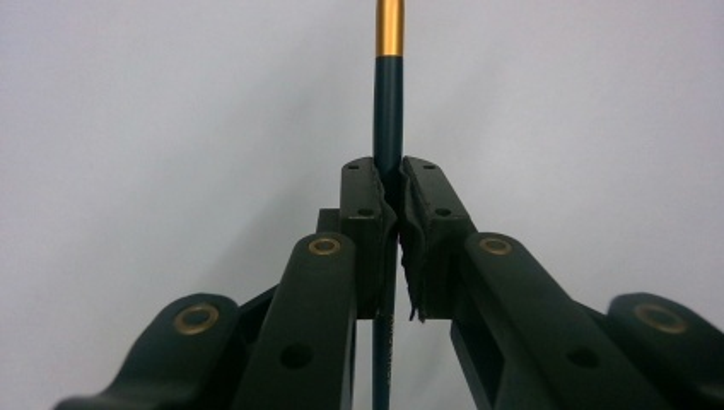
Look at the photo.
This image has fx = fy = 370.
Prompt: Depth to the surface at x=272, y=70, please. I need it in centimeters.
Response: 17.2 cm

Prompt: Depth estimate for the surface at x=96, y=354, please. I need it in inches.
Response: 6.0 in

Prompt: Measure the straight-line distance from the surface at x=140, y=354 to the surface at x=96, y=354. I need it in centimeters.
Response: 13.4 cm

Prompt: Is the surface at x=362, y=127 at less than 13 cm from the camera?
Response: no

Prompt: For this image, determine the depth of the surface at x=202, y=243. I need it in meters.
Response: 0.159 m

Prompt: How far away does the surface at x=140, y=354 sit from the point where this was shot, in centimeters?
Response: 5.1 cm

